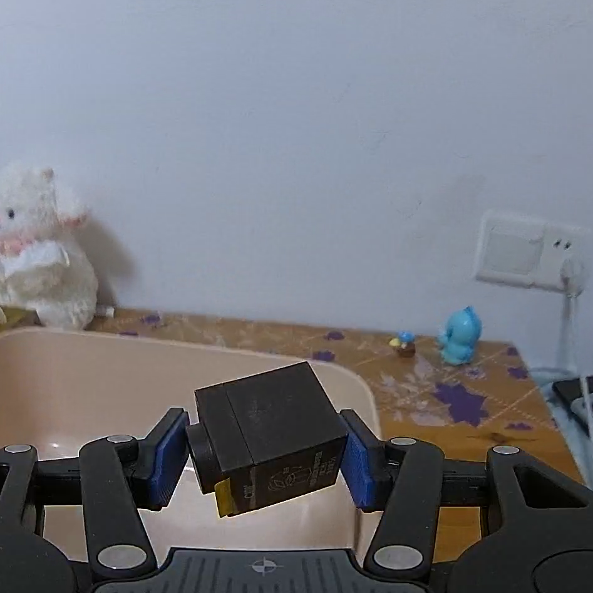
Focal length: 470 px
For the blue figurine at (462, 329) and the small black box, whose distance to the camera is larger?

That would be the blue figurine.

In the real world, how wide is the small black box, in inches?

Around 1.6 inches across.

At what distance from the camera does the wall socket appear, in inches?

Approximately 21.1 inches.

